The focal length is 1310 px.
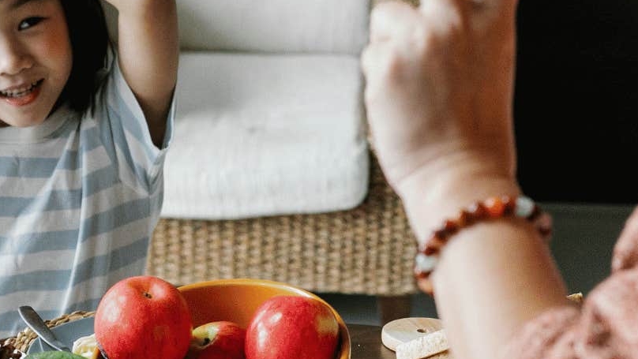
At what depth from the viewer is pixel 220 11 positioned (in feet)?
10.9

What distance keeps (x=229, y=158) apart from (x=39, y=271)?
3.39ft

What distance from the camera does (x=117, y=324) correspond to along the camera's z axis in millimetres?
1143

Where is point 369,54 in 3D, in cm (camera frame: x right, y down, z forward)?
(3, -6, 66)

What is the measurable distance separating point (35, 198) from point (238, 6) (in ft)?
5.39

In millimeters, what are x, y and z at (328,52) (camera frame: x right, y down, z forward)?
(25, -325, 3391)

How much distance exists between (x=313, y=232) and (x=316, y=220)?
0.09 ft

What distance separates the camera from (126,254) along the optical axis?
1829mm

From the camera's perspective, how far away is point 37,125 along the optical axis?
1.77 meters

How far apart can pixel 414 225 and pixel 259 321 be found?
0.55 m

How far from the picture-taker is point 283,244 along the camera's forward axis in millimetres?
2842

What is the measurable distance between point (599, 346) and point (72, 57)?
4.38 feet

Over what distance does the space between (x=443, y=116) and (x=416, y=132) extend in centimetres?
2

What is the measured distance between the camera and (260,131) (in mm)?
2833

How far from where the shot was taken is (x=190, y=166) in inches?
108

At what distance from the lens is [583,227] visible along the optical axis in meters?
3.80

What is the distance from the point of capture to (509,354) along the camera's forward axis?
56 centimetres

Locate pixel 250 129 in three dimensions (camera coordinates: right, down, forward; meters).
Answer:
(-0.15, -0.11, 2.84)
